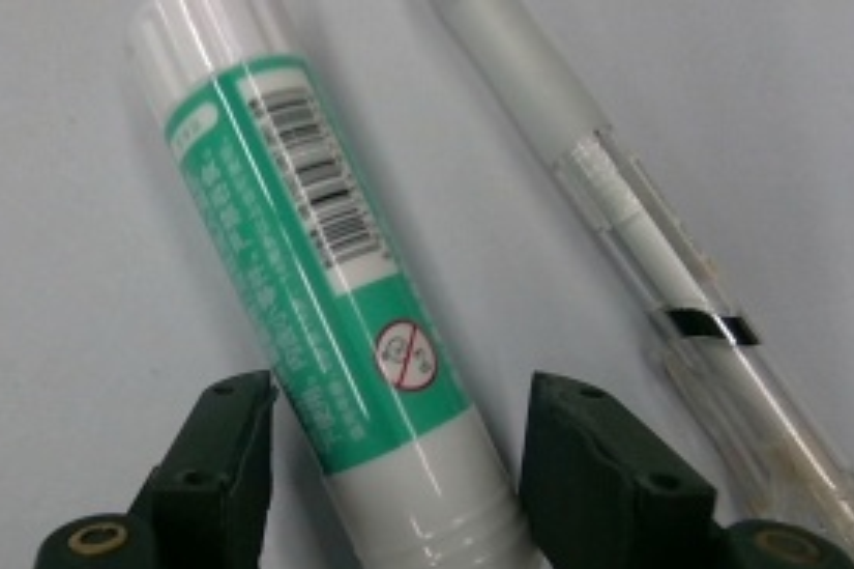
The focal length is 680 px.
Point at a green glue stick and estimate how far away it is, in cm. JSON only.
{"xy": [333, 293], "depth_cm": 9.1}
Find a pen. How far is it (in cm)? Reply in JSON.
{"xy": [669, 293], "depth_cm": 10.6}
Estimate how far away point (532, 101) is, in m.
0.108
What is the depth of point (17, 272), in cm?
11.1
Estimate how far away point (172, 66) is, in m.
0.093
